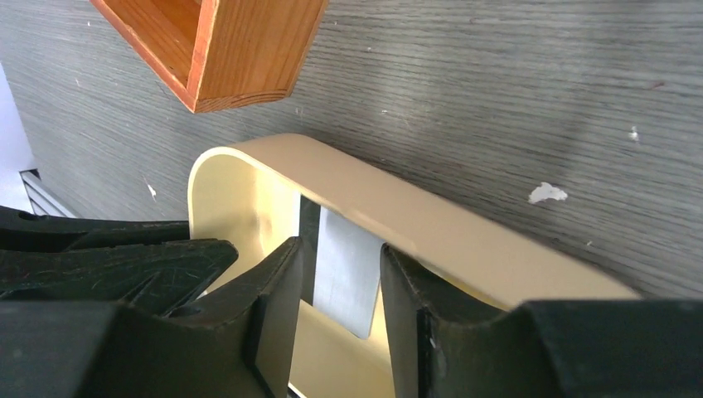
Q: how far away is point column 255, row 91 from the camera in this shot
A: 5.7 inches
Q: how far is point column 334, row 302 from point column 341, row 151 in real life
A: 3.0 inches
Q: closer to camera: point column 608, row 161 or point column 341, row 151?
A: point column 608, row 161
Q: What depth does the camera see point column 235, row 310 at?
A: 3.0 inches
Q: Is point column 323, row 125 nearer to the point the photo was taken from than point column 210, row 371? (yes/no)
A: no
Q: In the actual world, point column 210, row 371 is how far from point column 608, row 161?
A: 4.4 inches
